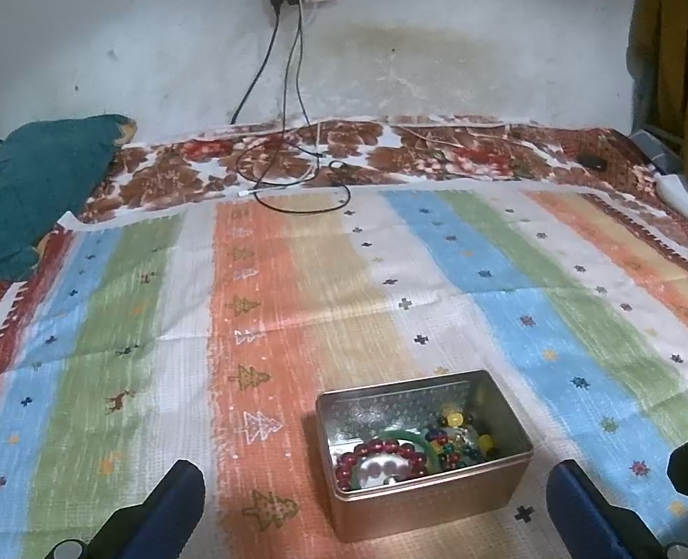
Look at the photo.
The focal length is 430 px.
is the bed near (677,167) further away than 1900 millimetres from cam No
How far does the camera sit from pixel (81,83) in mm? A rough figure will do. Don't use digits. Nine hundred twenty-two millimetres
Does the striped cloth near (146,321) lie beyond 300 millimetres of the camera? Yes
Q: distance between the bed near (677,167) and the striped cloth near (146,321) in mm? A rough figure will do. Don't use digits. One thousand four hundred forty-nine millimetres
Tell which is farther away: pixel (653,253) or pixel (647,88). Pixel (647,88)
What's the camera's distance to pixel (605,310) in mm? A rough figure will do. Don't use digits. Five hundred fourteen millimetres
